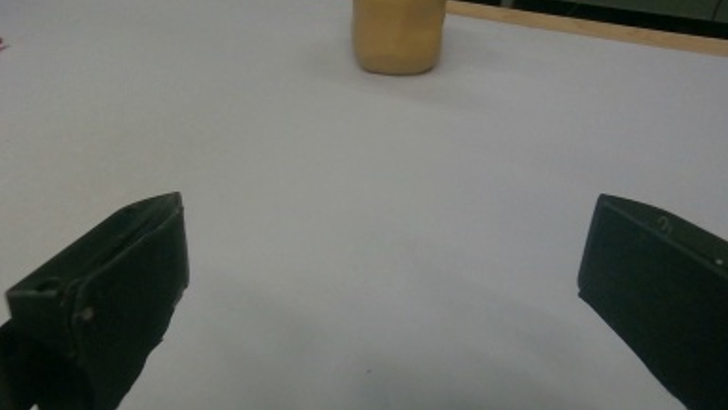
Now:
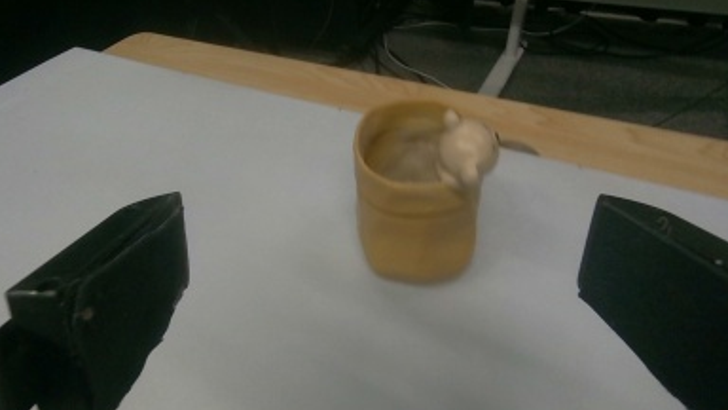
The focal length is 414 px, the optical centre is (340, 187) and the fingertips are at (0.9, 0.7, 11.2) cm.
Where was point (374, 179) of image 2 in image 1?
out of view
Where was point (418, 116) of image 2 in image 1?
out of view
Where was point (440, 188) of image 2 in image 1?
out of view
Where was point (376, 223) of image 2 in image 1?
[367, 9]
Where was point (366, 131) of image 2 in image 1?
out of view
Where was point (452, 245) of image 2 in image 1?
[424, 32]
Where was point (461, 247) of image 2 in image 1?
[431, 35]
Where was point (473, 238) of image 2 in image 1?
[439, 39]
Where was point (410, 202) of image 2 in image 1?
out of view
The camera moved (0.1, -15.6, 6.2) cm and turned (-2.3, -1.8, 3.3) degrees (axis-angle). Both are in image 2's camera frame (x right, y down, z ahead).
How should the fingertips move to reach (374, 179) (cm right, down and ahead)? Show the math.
Match in image 1: out of view, so can't triangulate
Depth ≈ 20.0 cm
Right of the camera = (x − centre x) × depth ÷ focal length = (374 − 340) × 20.0 ÷ 414 = 1.6 cm
Down from the camera = (y − centre y) × depth ÷ focal length = (179 − 187) × 20.0 ÷ 414 = -0.4 cm
From the fingertips = (right, down, depth) − fingertips = (1.6, -0.4, 20.0) − (0.9, 0.7, 11.2) = (0.7, -1.1, 8.8) cm
Between the fingers? no
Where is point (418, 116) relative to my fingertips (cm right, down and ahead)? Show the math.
Match in image 1: out of view, so can't triangulate
Depth ≈ 24.9 cm
Right of the camera = (x − centre x) × depth ÷ focal length = (418 − 340) × 24.9 ÷ 414 = 4.7 cm
Down from the camera = (y − centre y) × depth ÷ focal length = (116 − 187) × 24.9 ÷ 414 = -4.3 cm
From the fingertips = (right, down, depth) − fingertips = (4.7, -4.3, 24.9) − (0.9, 0.7, 11.2) = (3.8, -5.0, 13.7) cm
Between the fingers? no
